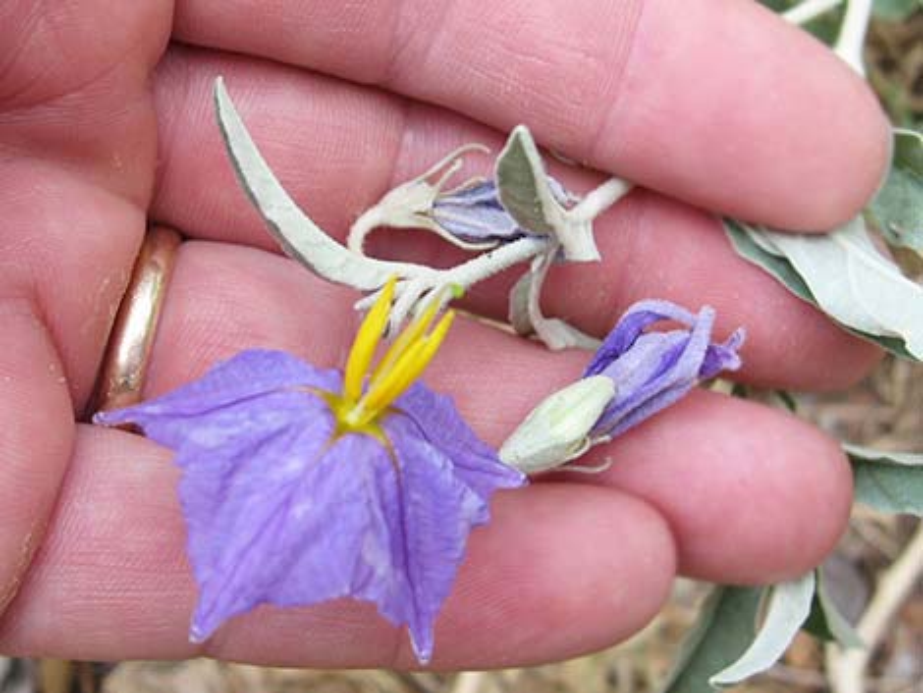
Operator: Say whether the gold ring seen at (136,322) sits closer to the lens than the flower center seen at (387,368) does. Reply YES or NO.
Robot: NO
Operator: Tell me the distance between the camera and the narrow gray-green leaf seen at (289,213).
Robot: Its depth is about 21.2 centimetres.
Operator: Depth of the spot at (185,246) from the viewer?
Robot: 24.4 centimetres, roughly.
